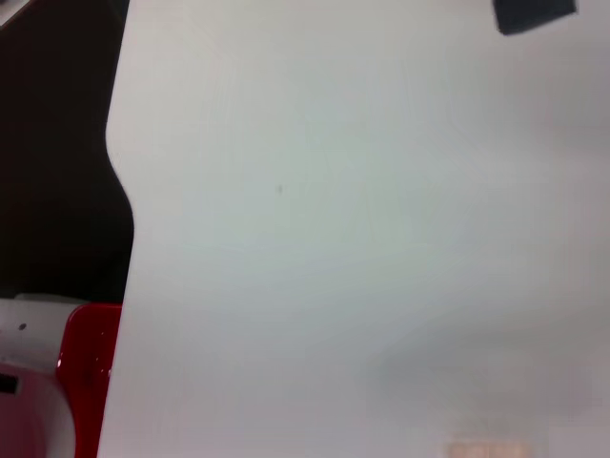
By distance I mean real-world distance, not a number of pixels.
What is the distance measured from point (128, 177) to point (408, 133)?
0.140m

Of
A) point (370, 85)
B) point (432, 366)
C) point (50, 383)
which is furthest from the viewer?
point (50, 383)

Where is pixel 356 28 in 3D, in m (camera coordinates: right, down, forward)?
(0.024, -0.108, 0.308)

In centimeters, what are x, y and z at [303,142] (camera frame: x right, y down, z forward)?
(-0.4, -4.5, 28.8)

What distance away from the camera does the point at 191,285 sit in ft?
0.874

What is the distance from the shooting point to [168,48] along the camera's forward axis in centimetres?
31.5

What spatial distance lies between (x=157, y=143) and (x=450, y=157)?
0.146 meters

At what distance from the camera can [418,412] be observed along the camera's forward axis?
0.240 meters

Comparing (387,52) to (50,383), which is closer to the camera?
(387,52)

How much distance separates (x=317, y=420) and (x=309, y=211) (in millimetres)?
94

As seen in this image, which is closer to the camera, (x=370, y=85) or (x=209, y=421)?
(x=209, y=421)

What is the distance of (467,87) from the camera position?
290 millimetres

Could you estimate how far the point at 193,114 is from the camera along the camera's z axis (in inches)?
11.77

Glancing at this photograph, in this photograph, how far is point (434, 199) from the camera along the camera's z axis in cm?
27.1

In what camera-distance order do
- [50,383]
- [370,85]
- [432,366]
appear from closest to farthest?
1. [432,366]
2. [370,85]
3. [50,383]

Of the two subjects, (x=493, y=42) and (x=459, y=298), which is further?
(x=493, y=42)

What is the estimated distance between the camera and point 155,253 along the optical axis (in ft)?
0.896

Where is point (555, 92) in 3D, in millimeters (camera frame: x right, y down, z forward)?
(119, -68, 284)

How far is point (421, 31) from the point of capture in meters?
0.303

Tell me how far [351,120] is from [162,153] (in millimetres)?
96

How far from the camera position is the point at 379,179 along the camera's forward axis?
277 millimetres

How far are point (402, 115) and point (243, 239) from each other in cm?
10.0

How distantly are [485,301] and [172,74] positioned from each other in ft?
0.642
